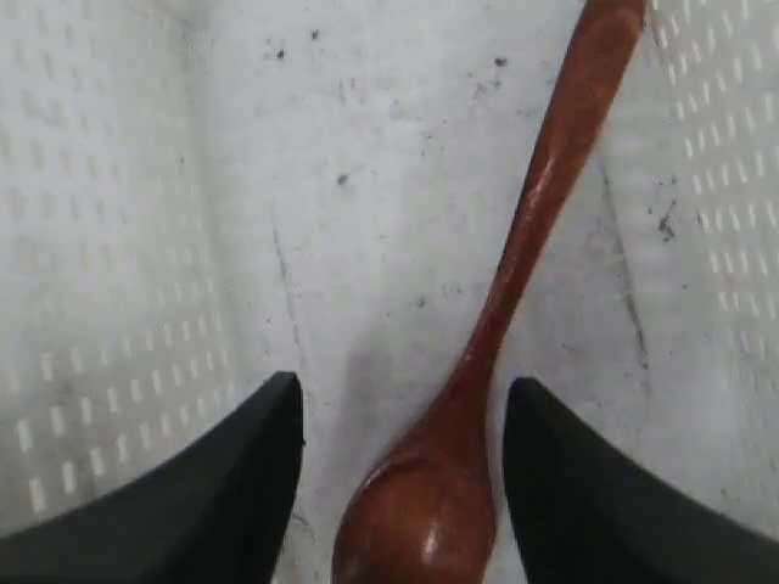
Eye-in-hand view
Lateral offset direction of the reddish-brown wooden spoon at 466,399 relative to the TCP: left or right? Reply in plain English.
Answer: The lateral correction needed for the reddish-brown wooden spoon at 466,399 is to the right.
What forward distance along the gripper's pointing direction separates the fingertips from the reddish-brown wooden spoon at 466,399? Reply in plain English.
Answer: For the fingertips to be even with the reddish-brown wooden spoon at 466,399, the arm must advance 0.032 m.
